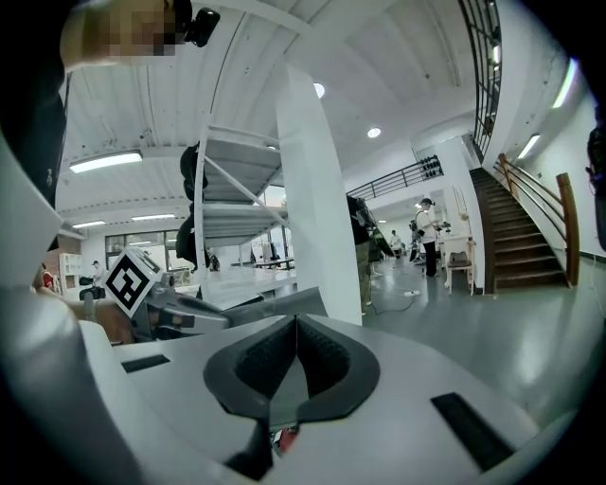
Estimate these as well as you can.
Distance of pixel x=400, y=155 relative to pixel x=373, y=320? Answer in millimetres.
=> I'd say 6042 millimetres.
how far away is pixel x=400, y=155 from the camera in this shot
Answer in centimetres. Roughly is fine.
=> Estimated at 441 centimetres.
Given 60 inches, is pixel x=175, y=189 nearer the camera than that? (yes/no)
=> no
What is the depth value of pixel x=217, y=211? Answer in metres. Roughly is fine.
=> It's 0.64 metres away.
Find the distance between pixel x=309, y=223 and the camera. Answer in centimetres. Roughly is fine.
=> It's about 61 centimetres away.
